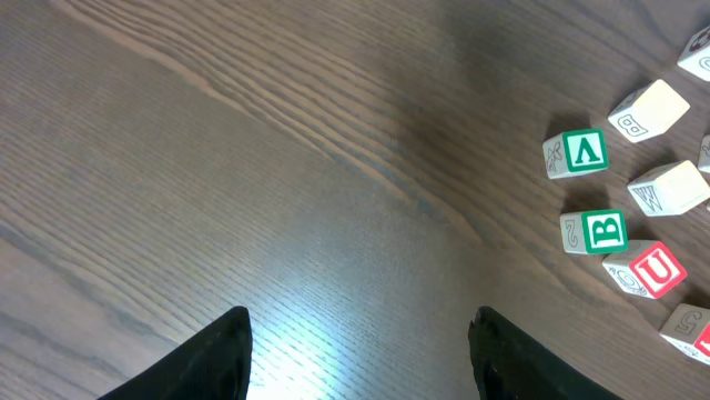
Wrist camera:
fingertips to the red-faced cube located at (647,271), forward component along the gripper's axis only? Around 13.3 cm forward.
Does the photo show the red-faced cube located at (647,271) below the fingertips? No.
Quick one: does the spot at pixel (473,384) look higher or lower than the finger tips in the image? In the image, the spot at pixel (473,384) appears lower than the finger tips.
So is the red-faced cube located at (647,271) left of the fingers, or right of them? Easy: right.
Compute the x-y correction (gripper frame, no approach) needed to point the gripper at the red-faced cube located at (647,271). The gripper should go 20.4 cm right and 8.2 cm down.
